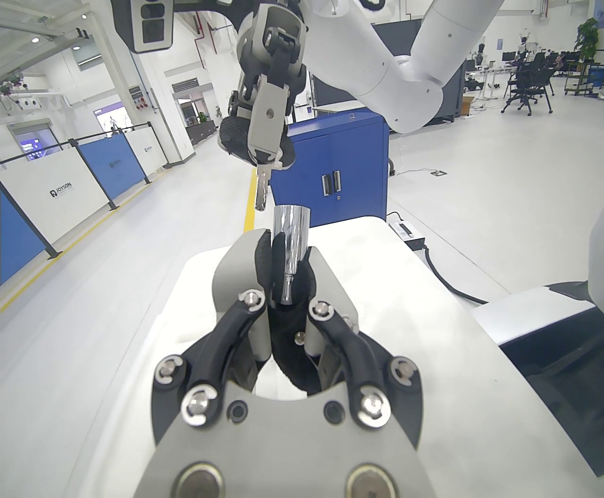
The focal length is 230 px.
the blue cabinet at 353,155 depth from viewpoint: 1.11 metres.
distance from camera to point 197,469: 0.05 metres.
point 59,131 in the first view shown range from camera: 4.38 metres.
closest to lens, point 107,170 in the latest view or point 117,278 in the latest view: Point 117,278 in the latest view.
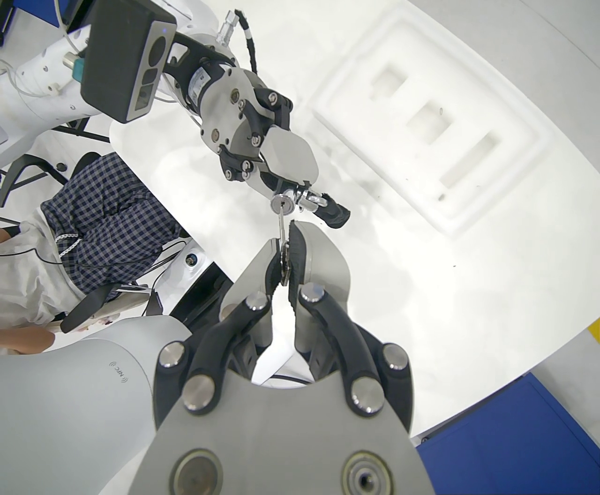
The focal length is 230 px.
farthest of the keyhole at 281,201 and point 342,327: The keyhole at 281,201.
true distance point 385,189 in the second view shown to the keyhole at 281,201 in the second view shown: 0.29 metres.
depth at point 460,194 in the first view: 1.93 metres.
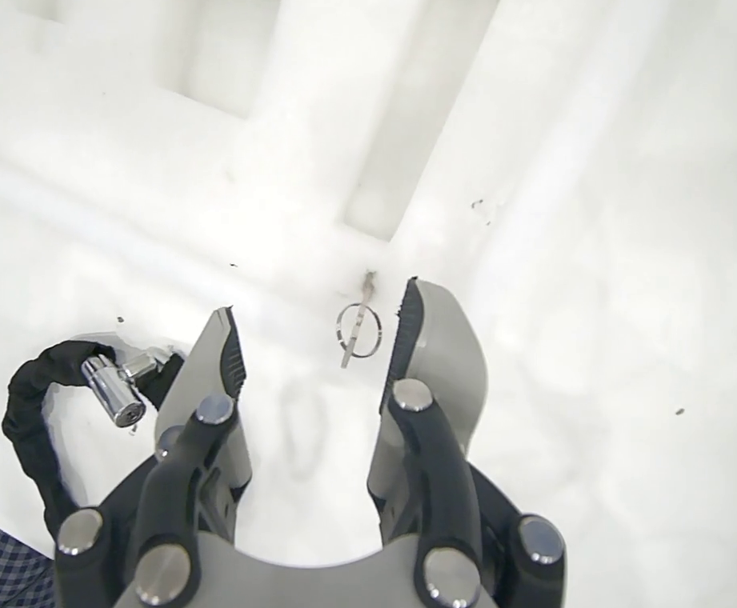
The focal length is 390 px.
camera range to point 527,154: 0.14 metres.
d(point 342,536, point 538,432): 0.15 metres.
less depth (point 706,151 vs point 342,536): Point 706,151.
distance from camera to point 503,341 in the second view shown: 0.37 metres.
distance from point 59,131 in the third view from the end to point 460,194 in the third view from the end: 7.15 metres.
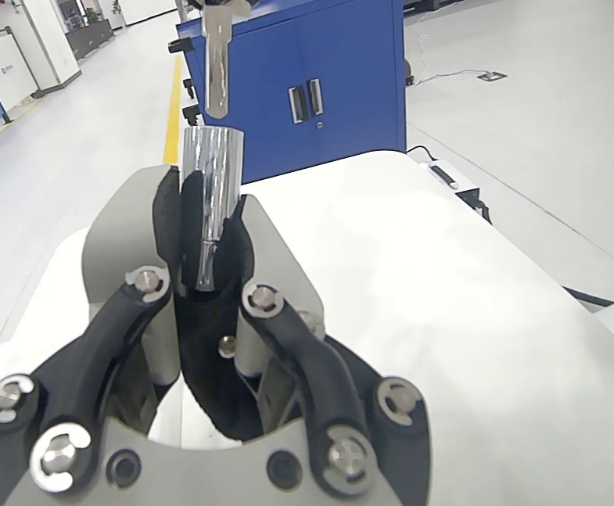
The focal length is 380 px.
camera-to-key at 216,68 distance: 0.12 metres.
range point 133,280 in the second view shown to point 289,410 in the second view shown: 0.89 metres.
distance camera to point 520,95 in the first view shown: 3.74 metres.
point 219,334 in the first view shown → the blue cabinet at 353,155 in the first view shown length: 1.20 metres.
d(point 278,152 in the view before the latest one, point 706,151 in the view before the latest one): 0.17 metres.
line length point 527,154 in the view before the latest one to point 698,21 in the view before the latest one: 0.07 metres.
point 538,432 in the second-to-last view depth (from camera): 0.21 metres.
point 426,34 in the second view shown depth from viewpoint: 0.31 metres.
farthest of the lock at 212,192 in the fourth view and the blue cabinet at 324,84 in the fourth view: The blue cabinet.
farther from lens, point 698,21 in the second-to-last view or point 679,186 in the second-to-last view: Point 679,186 in the second-to-last view.
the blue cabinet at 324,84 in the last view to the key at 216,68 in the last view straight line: 1.08 metres.
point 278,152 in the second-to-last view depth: 0.15 metres.
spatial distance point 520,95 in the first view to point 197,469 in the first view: 6.43 metres.
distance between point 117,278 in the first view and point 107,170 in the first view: 2.90 metres.
